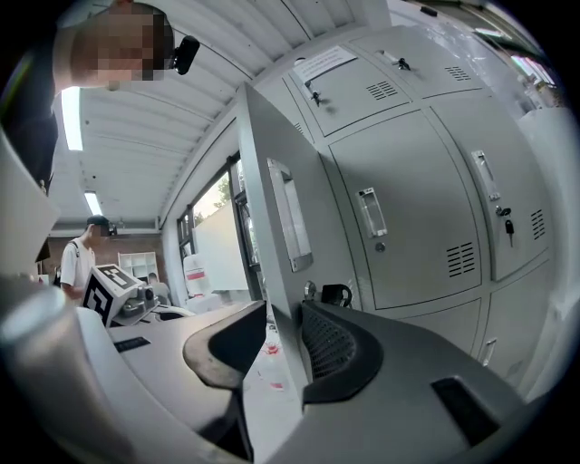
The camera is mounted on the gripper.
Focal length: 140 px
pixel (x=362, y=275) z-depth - 0.28 meters.
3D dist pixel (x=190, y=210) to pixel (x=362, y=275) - 3.21 meters.
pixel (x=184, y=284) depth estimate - 2.68 meters.
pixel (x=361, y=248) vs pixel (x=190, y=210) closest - Pixel (x=361, y=248).
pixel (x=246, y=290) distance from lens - 1.75 meters.
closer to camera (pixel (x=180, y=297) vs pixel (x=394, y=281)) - Pixel (x=394, y=281).
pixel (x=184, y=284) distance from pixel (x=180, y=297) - 0.33 meters.
